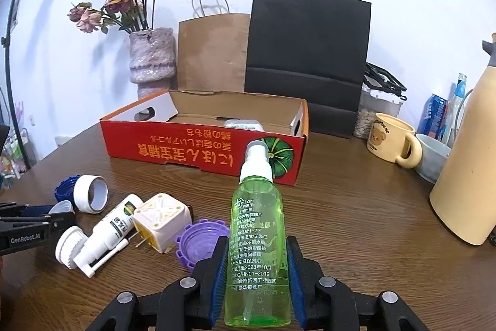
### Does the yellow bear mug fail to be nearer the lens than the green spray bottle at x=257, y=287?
yes

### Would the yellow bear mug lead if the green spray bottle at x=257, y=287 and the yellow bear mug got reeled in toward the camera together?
no

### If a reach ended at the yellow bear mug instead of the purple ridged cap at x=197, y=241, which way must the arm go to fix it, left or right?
left

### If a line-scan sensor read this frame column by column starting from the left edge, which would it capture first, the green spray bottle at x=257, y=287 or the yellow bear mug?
the green spray bottle

